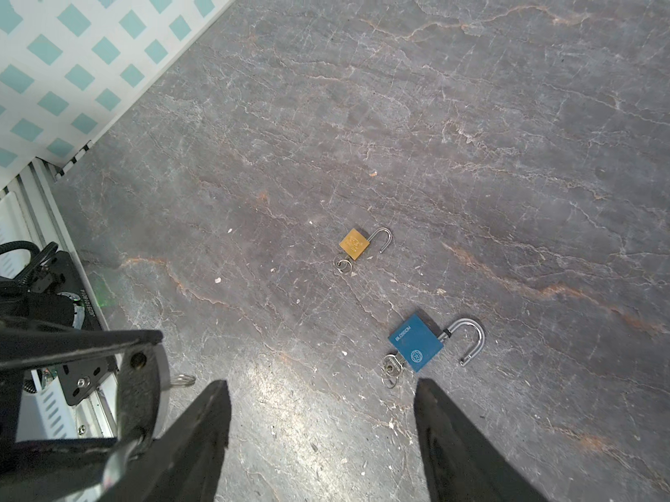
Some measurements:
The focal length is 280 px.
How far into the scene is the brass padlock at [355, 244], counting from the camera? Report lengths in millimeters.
It's about 304 millimeters away.
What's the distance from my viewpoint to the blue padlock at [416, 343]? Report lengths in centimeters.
Approximately 26.8 centimeters.
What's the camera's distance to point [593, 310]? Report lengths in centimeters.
Its depth is about 25.8 centimeters.
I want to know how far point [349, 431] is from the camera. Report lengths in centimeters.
About 27.6 centimeters.
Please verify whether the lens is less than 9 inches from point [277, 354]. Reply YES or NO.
NO
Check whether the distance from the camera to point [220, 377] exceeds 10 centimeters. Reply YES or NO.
YES
